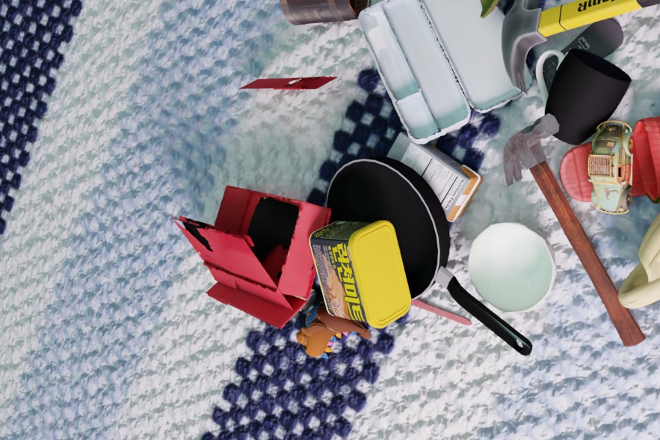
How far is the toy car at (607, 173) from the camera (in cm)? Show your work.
Edges: (610, 120), (609, 213)
Actual size ≈ 11.0 cm
Size in the image = √((610 − 609)² + (213 − 120)²) = 93 px
Focal length ≈ 690 px
Distance from the camera = focal length × actual size / size in the image = 690 × 11.0 / 93 = 81.6 cm
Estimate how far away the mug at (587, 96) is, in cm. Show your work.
Edges: (604, 58), (559, 140)
Actual size ≈ 11.6 cm
Size in the image = √((604 − 559)² + (140 − 58)²) = 94 px
Distance from the camera = focal length × actual size / size in the image = 690 × 11.6 / 94 = 85.1 cm
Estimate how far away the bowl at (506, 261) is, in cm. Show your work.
Edges: (512, 222), (512, 312)
Actual size ≈ 11.6 cm
Size in the image = 312 − 222 = 90 px
Distance from the camera = focal length × actual size / size in the image = 690 × 11.6 / 90 = 88.9 cm
